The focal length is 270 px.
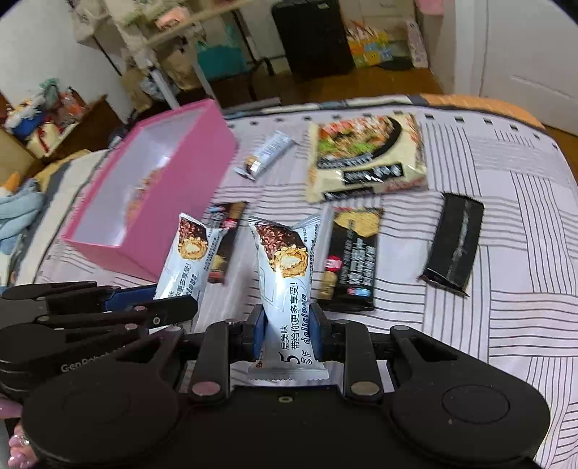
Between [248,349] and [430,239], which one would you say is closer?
[248,349]

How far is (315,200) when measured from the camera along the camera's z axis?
12.92 inches

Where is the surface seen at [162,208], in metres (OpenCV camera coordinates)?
(-0.154, -0.053, 0.313)

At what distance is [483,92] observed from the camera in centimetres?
82.5

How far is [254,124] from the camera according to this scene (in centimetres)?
48.8

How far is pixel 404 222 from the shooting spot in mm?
286

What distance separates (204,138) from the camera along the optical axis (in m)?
0.368

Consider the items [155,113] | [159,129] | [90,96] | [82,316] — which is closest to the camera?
[82,316]

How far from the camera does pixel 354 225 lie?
0.285m

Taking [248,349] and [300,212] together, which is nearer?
[248,349]

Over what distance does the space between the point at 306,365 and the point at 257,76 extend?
6.132 ft

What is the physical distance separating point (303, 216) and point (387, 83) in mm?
1317

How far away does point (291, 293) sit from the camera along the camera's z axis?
0.131m

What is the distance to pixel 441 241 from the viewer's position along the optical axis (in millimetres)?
251

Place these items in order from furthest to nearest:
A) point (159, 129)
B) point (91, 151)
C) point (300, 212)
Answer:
point (91, 151)
point (159, 129)
point (300, 212)

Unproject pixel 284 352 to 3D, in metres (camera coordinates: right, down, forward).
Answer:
(0.000, 0.050, 0.125)

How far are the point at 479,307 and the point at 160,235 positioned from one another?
373mm

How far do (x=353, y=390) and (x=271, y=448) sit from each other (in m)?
0.025

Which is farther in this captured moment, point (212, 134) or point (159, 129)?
point (159, 129)

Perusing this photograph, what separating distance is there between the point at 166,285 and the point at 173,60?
158.7 centimetres

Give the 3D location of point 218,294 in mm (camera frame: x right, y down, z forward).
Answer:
(-80, 53, 315)

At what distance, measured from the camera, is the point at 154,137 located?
478 mm

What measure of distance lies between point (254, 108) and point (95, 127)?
0.854 meters
